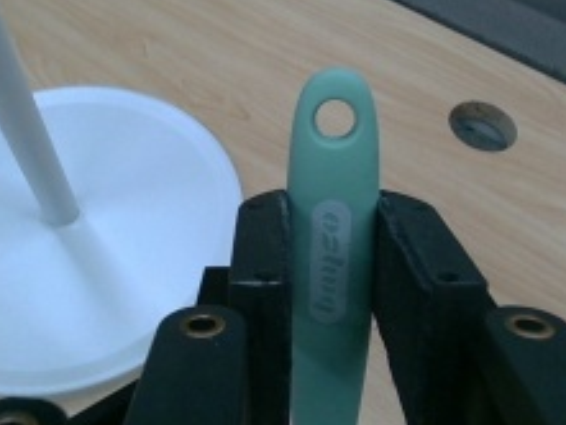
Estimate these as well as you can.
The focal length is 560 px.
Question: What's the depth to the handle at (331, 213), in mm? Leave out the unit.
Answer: 101

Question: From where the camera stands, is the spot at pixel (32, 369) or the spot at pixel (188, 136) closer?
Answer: spot at pixel (32, 369)

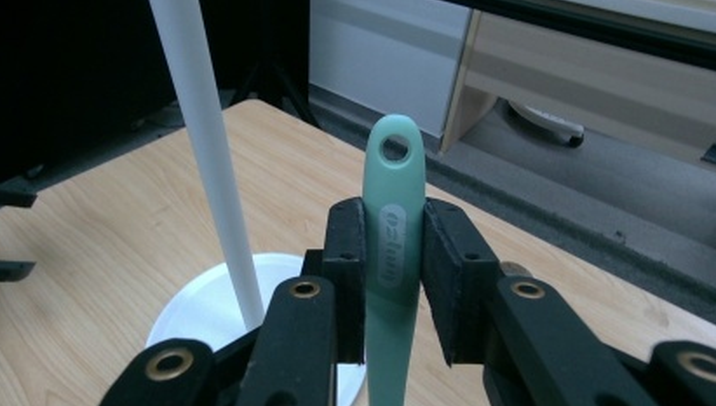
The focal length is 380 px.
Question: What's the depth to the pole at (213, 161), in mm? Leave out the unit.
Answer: 208

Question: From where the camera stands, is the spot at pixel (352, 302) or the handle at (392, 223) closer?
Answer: spot at pixel (352, 302)

